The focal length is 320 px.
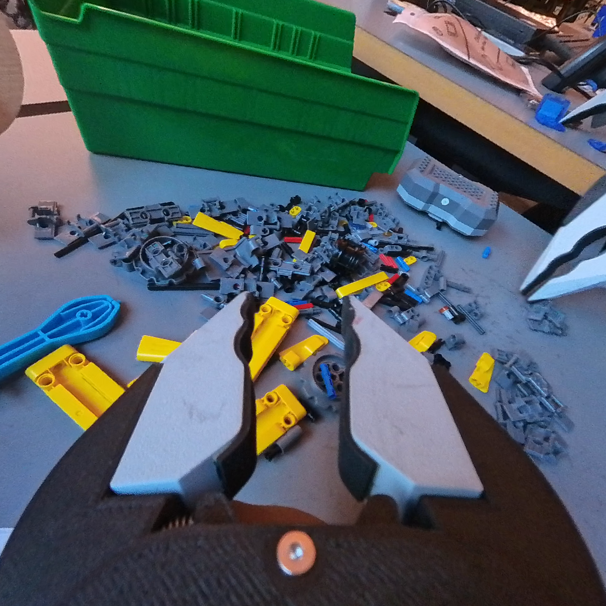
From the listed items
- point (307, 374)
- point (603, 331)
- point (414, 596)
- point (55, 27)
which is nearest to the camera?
point (414, 596)

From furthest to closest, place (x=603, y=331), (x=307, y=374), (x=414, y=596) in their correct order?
1. (x=603, y=331)
2. (x=307, y=374)
3. (x=414, y=596)

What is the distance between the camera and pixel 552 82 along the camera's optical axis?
21.21 inches

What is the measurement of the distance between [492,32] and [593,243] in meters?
0.560

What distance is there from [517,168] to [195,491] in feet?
1.760

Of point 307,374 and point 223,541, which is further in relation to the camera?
point 307,374

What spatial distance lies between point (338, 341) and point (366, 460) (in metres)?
0.160

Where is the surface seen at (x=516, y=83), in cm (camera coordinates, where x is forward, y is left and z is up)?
(46.0, -28.3, 29.0)

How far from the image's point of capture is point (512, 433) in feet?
0.686

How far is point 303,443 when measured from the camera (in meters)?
0.178

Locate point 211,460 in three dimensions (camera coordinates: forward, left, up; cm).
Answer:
(6.4, 1.9, -3.3)

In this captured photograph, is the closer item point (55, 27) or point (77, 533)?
point (77, 533)

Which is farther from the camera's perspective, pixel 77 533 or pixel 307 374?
pixel 307 374

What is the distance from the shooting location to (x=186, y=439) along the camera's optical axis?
0.069m

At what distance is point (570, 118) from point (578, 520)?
453 mm

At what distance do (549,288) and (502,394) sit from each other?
12.7cm

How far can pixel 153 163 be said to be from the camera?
0.301 meters

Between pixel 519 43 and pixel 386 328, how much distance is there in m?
0.887

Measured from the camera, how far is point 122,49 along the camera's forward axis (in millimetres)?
232

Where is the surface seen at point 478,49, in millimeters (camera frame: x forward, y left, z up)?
(471, -237, 340)

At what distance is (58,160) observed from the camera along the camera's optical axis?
27.2cm

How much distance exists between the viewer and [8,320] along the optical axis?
0.179 meters

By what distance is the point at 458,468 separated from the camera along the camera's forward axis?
64 millimetres
